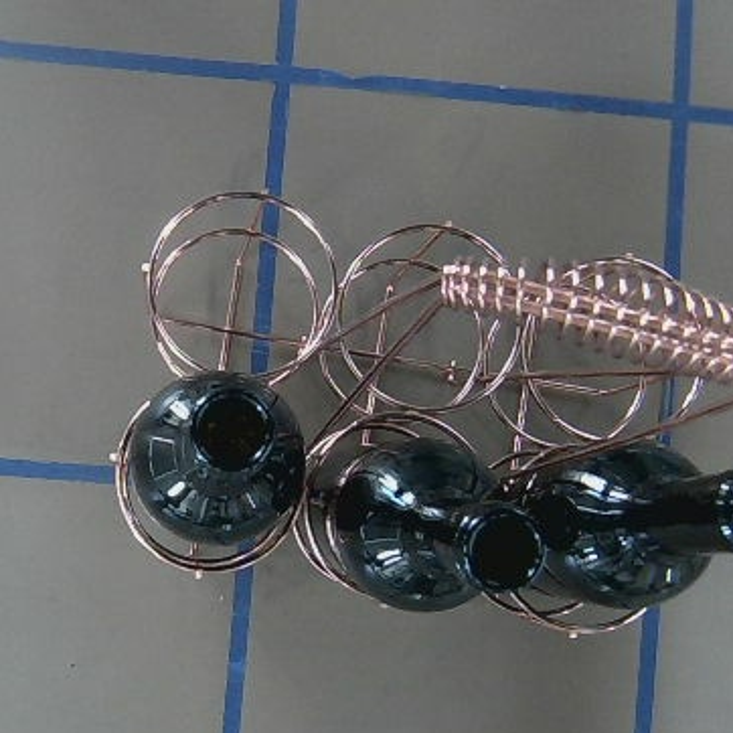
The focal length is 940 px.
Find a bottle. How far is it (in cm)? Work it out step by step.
Position in the image: (632, 521)
Opposite edges: (642, 444), (689, 585)
Apparent size = √((689 − 642)² + (585 − 444)²) = 149 px
True size ≈ 5.8 cm
Depth = focal length × true size ÷ apparent size = 940 × 5.8 ÷ 149 = 36.6 cm
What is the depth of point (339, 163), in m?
0.540
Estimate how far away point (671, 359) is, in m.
0.221
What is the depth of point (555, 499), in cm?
39.4
